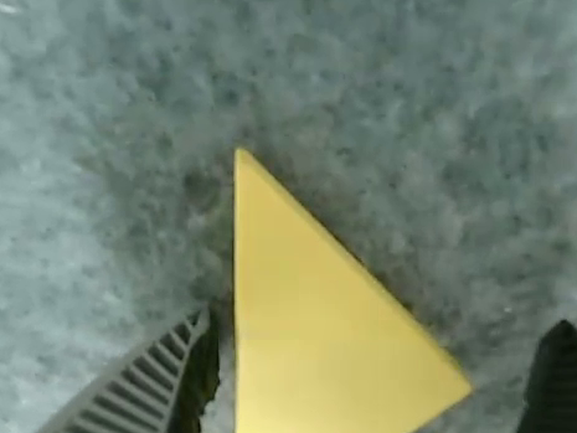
| the yellow triangle @ (317, 365) camera distance | 115 millimeters |
| the point at (334, 196) depth estimate | 113 millimeters |
| depth at the point at (41, 99) | 106 millimeters |
| the point at (217, 170)–the point at (73, 345) distance | 52 millimeters |
| the point at (202, 68)–the yellow triangle @ (317, 365) distance | 63 millimeters |
| the point at (116, 427) depth | 86 millimeters |
| the point at (73, 345) distance from lens | 123 millimeters |
